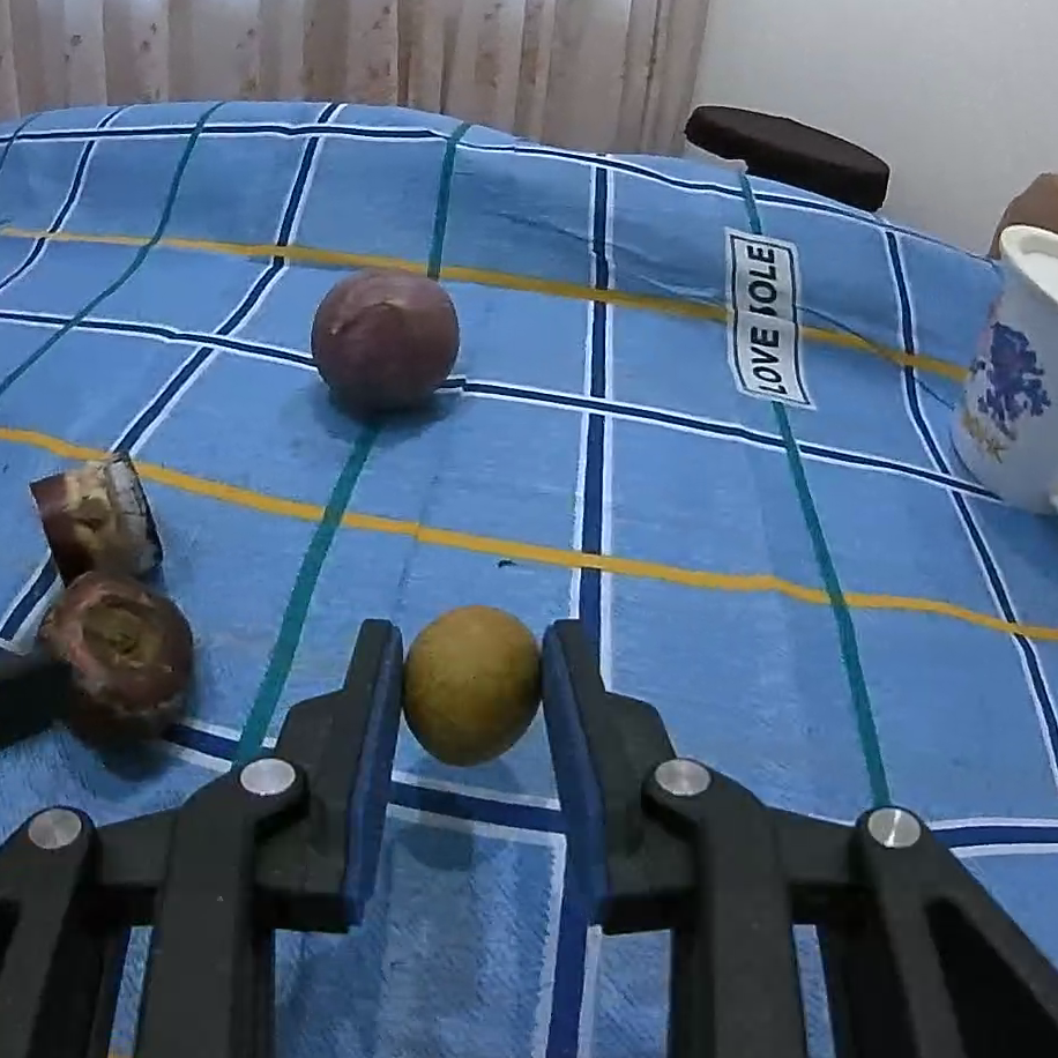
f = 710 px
1. Which way in the image, up or down, should the robot move the purple round fruit seen at <384, 337> to put it at the round olive-brown fruit seen at <472, 665>?
down
2. Vertical direction only, in the image: which way is the round olive-brown fruit seen at <472, 665> from the white mug seen at <1037, 416>, up or down?
down
3. Which way must the round olive-brown fruit seen at <472, 665> move to reach the white mug seen at <1037, 416>, left or right?
right
4. quick one: does the purple round fruit seen at <384, 337> move right or left to get to the white mug seen at <1037, 416>?
right
5. Would carrying the purple round fruit seen at <384, 337> to the round olive-brown fruit seen at <472, 665> move it farther from the camera or closer to the camera?
closer
6. In comparison to the round olive-brown fruit seen at <472, 665>, how is the white mug seen at <1037, 416> placed relative to the camera: farther or closer?
farther
